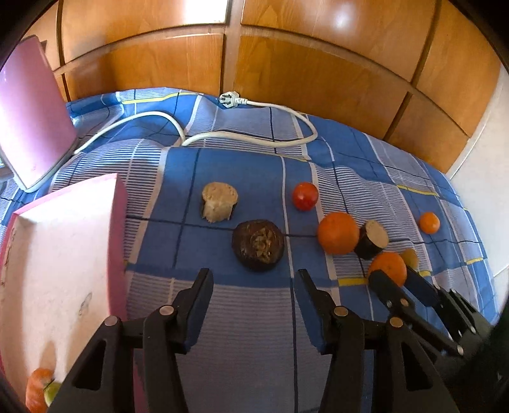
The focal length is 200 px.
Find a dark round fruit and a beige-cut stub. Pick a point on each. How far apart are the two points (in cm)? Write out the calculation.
Dark round fruit: pixel (258, 245), depth ≈ 14.2 cm
Beige-cut stub: pixel (219, 202), depth ≈ 15.7 cm
Offset in the image plane ≈ 4.5 cm
Depth offset = 15.7 − 14.2 = 1.5 cm
Straight-line distance = √(offset in the image plane² + depth offset²) = √(4.5² + 1.5²) = 4.7 cm
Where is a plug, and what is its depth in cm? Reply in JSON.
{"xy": [229, 99], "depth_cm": 29.8}
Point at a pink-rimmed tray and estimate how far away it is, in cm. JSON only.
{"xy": [116, 222], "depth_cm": 12.8}
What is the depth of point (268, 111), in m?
0.277
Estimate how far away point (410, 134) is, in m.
0.340
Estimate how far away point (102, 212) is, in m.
0.122
